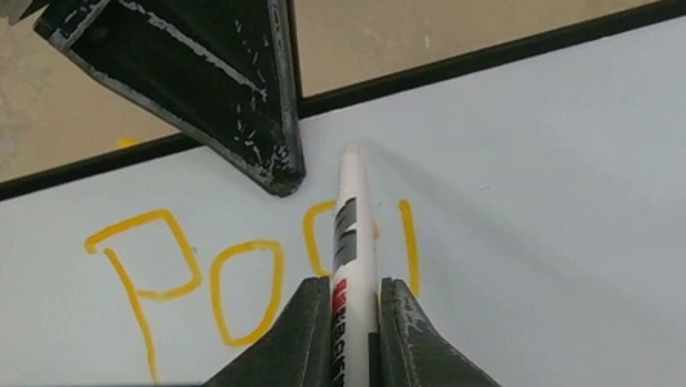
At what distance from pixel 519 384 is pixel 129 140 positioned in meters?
0.312

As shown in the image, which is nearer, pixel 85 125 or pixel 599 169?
pixel 599 169

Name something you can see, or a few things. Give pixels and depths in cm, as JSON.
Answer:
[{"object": "marker", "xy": [349, 249], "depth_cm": 15.1}]

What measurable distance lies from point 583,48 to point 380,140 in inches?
2.62

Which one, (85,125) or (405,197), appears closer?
(405,197)

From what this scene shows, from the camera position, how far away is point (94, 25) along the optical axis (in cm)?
17.6

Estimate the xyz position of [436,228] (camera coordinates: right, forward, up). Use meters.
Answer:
(0.030, 0.216, -0.011)

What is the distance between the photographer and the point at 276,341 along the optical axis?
0.101 meters

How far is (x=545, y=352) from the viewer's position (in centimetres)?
22.8

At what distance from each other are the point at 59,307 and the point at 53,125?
26.7cm

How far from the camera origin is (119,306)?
23.0cm

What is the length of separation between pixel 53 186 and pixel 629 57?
184 millimetres

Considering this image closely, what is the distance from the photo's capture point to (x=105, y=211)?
0.717 ft

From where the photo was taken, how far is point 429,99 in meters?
0.202

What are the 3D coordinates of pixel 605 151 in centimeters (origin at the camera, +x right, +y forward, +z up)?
(8.2, 20.4, 1.3)

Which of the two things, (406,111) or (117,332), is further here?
(117,332)

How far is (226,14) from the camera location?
0.180 meters

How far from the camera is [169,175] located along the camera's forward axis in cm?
21.4
